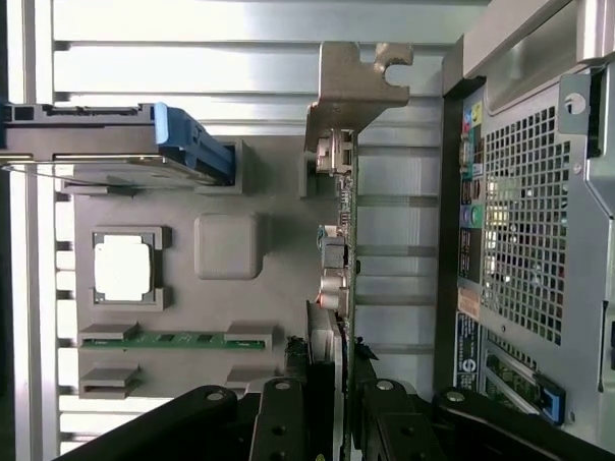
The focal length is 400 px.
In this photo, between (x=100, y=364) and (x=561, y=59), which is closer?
(x=561, y=59)

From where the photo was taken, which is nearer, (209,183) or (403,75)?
(209,183)

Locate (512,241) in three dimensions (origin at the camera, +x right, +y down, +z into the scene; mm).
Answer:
(116, 6, 224)

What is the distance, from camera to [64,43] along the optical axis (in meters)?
0.320

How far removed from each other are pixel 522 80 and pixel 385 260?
0.156 m

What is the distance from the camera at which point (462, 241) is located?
0.296m

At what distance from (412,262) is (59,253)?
286mm

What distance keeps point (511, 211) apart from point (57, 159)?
22.9cm

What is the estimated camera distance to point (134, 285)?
0.302 m

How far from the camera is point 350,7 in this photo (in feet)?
1.025

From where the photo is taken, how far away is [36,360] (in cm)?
32.7

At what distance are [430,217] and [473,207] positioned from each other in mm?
46

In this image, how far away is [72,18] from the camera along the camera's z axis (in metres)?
0.318

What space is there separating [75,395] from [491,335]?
0.335 m

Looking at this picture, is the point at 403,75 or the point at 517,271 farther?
the point at 403,75

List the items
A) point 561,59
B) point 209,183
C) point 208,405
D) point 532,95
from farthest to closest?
point 209,183 → point 532,95 → point 561,59 → point 208,405

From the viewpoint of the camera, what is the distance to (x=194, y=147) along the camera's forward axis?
19.2 centimetres

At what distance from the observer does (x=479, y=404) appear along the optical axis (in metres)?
0.097

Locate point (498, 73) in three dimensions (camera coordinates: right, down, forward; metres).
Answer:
(0.122, -0.100, 0.254)

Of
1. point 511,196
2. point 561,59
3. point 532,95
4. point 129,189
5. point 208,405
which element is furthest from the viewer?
point 129,189

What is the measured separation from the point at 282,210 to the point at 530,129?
17.7 cm

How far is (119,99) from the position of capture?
0.320 meters

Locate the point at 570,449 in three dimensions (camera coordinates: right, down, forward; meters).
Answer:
(0.053, 0.044, 0.079)
